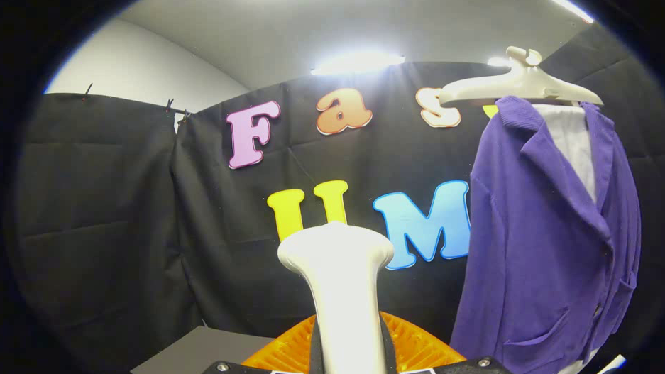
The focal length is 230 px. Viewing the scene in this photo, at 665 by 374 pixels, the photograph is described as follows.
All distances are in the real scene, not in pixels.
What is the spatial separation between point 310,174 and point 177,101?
1.354m

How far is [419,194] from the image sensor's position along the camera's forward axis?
77.7 cm

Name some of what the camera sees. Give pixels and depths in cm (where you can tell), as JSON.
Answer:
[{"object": "pale plastic hanger", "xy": [517, 86]}, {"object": "purple jacket", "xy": [543, 255], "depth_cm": 19.1}, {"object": "white shirt", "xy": [574, 143]}, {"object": "black cloth wall", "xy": [123, 233]}]

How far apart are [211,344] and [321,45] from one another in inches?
115.25

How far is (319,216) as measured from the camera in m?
0.857

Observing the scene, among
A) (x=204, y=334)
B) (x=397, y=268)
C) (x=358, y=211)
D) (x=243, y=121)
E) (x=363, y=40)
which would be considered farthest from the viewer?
(x=363, y=40)

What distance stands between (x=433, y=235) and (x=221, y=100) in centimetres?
229.5

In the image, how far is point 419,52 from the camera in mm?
2457

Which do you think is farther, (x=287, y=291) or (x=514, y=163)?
(x=287, y=291)

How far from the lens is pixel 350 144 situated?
2.941 feet

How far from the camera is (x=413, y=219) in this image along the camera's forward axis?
76.0cm

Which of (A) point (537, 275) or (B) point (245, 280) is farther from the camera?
(B) point (245, 280)

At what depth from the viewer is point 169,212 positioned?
2.724ft

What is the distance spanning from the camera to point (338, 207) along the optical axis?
854mm

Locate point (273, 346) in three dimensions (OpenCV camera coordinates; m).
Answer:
(-0.031, 0.086, 0.084)

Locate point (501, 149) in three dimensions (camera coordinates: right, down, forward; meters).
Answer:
(0.214, -0.064, 0.240)

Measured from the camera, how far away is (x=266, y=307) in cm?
76.2

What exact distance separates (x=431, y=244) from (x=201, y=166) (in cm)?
100.3
